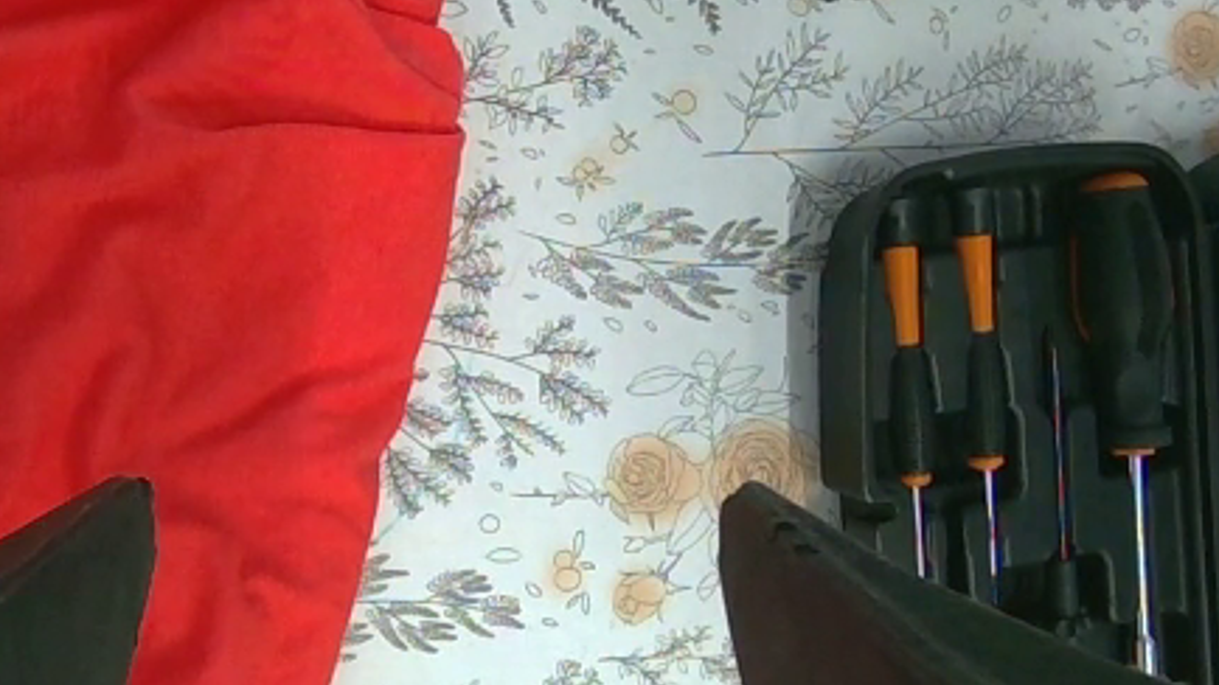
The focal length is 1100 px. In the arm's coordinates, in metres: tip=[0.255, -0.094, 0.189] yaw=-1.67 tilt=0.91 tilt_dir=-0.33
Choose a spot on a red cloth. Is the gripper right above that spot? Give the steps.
Red cloth: at (35, 237)
Going straight down, the gripper lands at: (279, 430)
Gap right in the picture ≈ -0.062 m
Gap up in the picture ≈ 0.049 m
Picture right, in the arm's axes = (cos(yaw), sin(yaw)) = (cos(-1.67), sin(-1.67)) = (-0.099, -0.995)
Picture up, in the arm's axes = (-sin(yaw), cos(yaw)) = (0.995, -0.099)
Move = gap right * picture right + gap up * picture up = -0.062 * (-0.099, -0.995) + 0.049 * (0.995, -0.099) = (0.055, 0.057) m
Target = tip + move = (0.255, -0.094) + (0.055, 0.057) = (0.310, -0.037) m
Length of the move = sqrt(0.055^2 + 0.057^2) = 0.079 m
Lined up (within 0.02 m)? 0.079 >= 0.02, so no
